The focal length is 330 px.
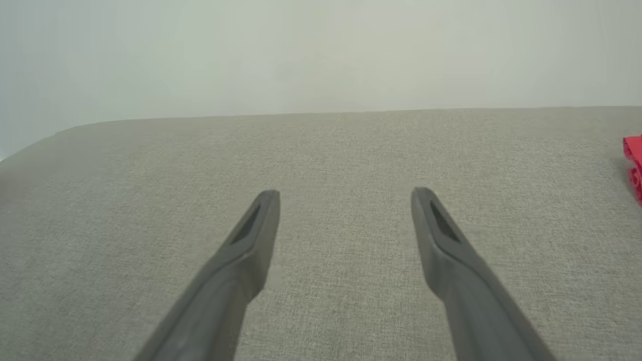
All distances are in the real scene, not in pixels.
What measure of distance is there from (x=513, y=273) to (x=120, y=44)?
0.811 meters

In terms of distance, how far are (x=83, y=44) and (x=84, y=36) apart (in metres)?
0.019

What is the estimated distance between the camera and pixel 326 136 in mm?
403

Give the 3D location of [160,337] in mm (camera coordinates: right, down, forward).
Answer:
(-30, 30, 65)

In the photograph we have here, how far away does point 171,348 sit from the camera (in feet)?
0.203

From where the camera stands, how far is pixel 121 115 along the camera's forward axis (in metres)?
0.817

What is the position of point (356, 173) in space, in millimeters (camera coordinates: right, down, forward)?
(35, -7, 319)

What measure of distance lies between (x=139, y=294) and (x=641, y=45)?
0.722 metres

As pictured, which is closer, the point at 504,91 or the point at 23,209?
the point at 23,209

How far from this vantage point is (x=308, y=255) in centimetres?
24.3

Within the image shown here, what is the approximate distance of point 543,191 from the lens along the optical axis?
0.825 feet

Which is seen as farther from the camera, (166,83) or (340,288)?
(166,83)

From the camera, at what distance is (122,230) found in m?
0.307

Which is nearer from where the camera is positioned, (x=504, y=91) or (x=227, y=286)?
(x=227, y=286)

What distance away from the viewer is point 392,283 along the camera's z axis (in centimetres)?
21.0

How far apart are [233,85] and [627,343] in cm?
69.6

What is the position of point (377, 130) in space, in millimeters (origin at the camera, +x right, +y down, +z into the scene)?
(70, -61, 398)

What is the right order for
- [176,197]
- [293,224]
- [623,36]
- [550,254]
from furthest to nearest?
1. [623,36]
2. [176,197]
3. [293,224]
4. [550,254]

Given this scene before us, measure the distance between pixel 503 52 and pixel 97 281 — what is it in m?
0.609

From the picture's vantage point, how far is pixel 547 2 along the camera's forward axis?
0.463m

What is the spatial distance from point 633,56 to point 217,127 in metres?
0.647

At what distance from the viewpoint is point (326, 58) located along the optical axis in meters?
0.610

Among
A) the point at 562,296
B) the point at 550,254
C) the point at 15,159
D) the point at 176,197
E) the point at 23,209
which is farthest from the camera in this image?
the point at 15,159
